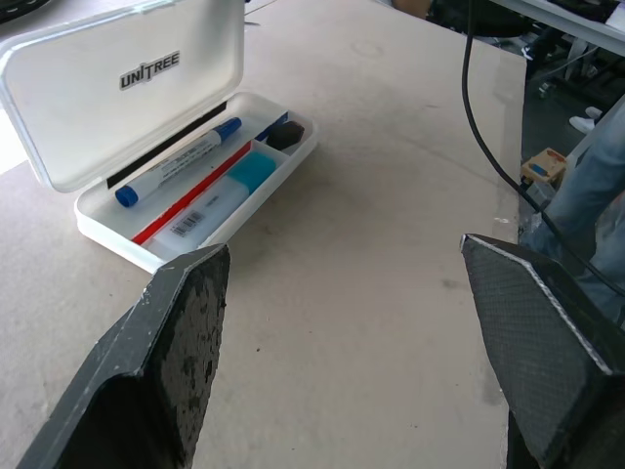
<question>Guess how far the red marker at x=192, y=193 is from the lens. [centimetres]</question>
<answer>26.1cm</answer>
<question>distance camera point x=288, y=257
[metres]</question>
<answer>0.251m</answer>
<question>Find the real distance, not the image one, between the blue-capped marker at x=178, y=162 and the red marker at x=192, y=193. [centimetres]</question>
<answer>3.5cm</answer>
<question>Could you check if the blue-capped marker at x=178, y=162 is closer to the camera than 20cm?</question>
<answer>nope</answer>
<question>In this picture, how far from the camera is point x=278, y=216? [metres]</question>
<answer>0.274m</answer>
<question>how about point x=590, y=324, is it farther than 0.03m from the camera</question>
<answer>yep</answer>
